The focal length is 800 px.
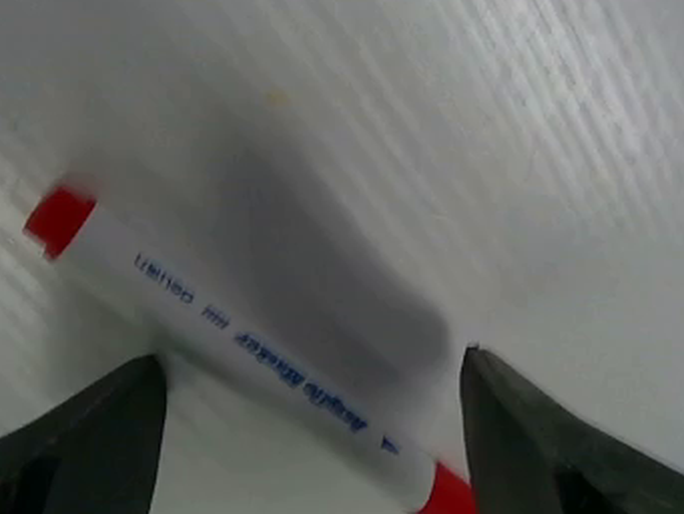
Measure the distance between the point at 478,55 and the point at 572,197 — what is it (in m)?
0.034

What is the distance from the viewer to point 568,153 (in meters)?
0.147

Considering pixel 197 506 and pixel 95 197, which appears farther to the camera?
pixel 197 506

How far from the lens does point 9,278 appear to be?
138 mm

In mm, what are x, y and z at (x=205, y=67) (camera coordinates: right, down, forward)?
(-22, -31, 130)

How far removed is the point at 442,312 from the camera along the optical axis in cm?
15.6

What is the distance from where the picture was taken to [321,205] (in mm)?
142

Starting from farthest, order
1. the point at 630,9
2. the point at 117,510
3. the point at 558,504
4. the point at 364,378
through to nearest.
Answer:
the point at 364,378 → the point at 630,9 → the point at 117,510 → the point at 558,504

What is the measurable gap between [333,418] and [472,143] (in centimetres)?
5.8

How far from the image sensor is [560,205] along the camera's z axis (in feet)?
0.494

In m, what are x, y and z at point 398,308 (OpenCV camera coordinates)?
(0.011, 0.010, 0.153)

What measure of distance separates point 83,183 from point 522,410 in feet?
0.263

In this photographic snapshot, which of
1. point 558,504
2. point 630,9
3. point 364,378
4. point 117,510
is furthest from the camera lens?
point 364,378

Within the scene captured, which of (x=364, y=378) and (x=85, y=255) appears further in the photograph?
(x=364, y=378)

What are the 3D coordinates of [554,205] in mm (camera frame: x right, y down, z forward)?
(40, -10, 150)

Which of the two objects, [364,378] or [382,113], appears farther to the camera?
[364,378]

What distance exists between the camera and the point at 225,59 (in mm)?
130

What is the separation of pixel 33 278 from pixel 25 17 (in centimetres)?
4.4

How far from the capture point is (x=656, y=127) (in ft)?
0.484

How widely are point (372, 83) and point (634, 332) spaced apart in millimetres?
78

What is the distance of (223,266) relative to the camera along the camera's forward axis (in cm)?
14.4

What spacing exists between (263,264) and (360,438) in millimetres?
40

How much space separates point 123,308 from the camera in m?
0.143
